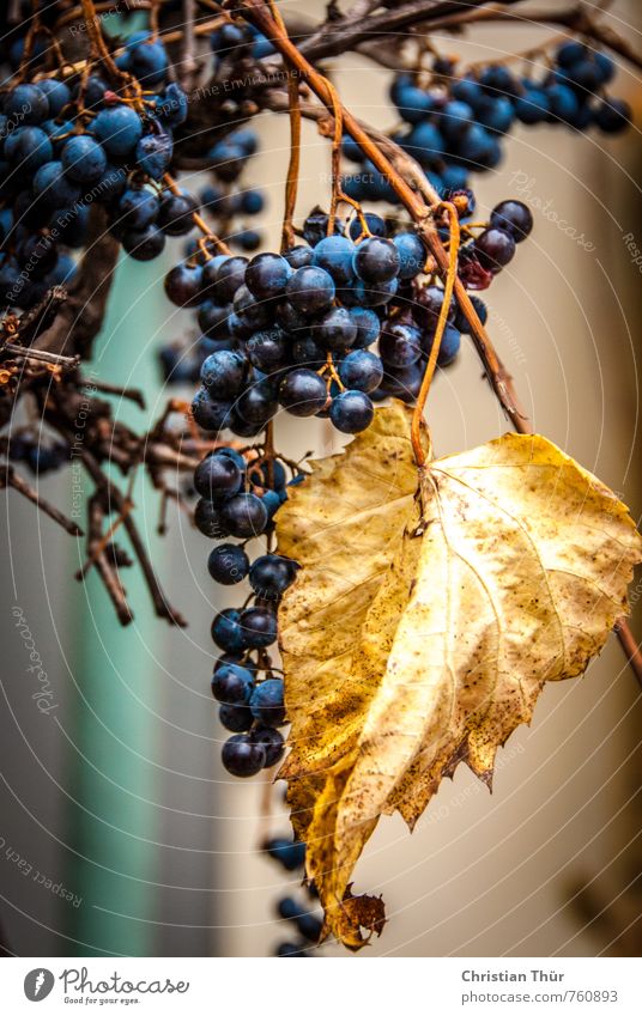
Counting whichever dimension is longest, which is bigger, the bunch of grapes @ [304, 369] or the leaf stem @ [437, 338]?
The bunch of grapes.
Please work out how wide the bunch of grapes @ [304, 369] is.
2.3 in.
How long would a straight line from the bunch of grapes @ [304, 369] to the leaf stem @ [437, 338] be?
1.3 in.
